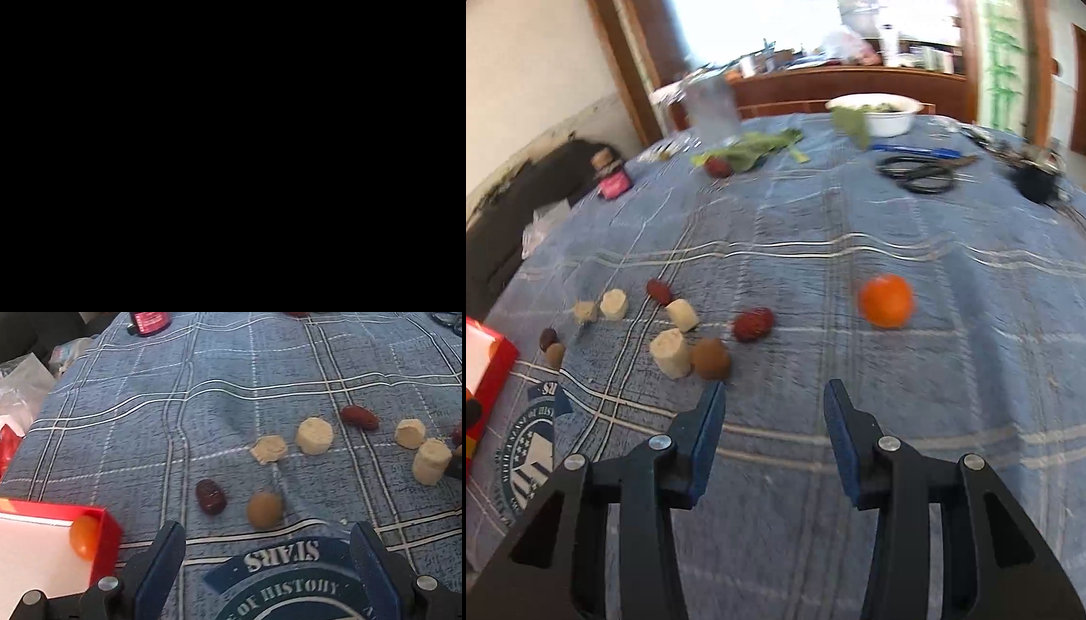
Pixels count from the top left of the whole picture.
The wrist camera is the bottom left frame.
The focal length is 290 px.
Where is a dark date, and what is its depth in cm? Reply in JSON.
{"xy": [211, 495], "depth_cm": 19.0}
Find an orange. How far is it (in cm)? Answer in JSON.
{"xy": [86, 535], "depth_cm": 15.6}
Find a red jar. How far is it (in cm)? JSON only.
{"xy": [149, 317], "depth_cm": 37.3}
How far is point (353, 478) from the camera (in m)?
0.202
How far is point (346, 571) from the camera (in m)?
0.147
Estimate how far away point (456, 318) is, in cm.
36.6
